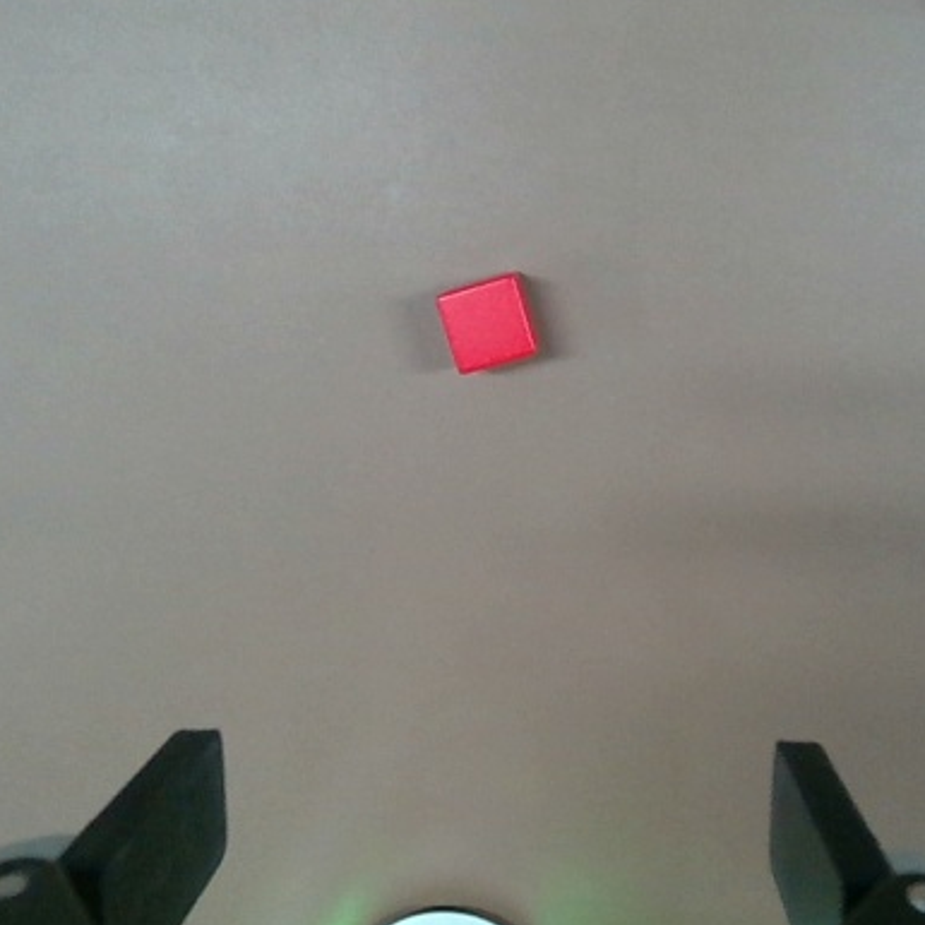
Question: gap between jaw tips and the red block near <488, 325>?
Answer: 41.7 cm.

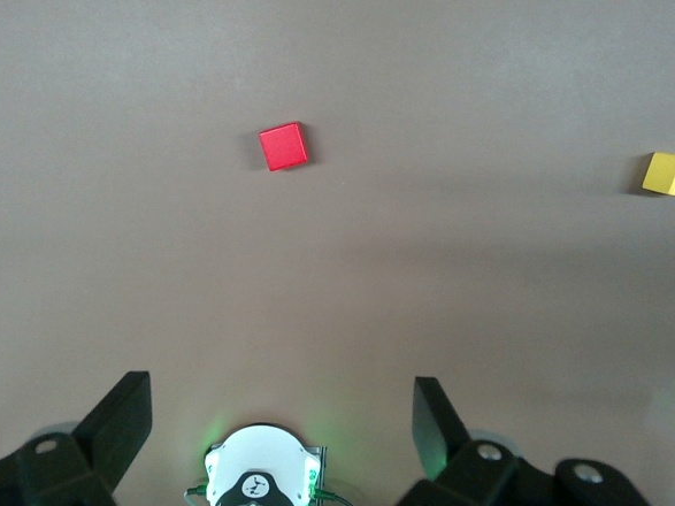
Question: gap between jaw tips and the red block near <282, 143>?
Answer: 42.1 cm.

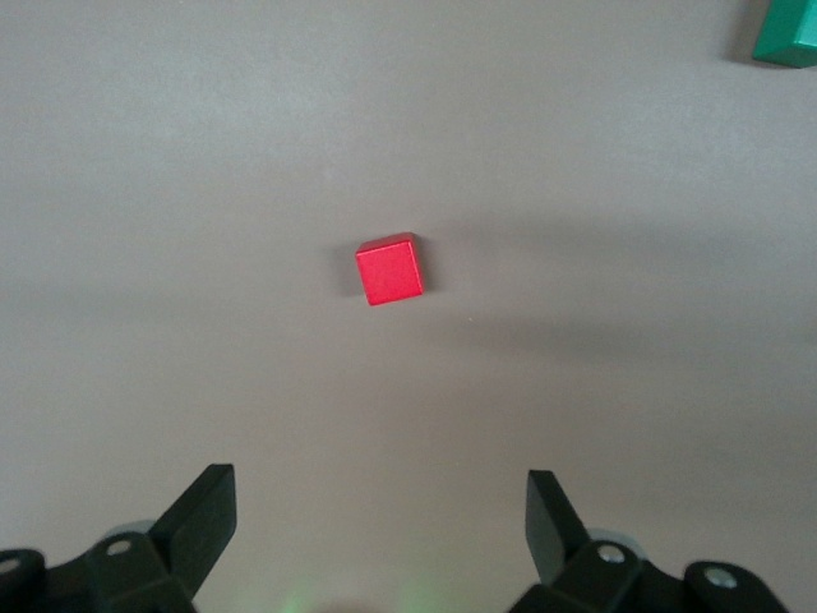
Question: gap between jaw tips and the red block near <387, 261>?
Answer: 28.0 cm.

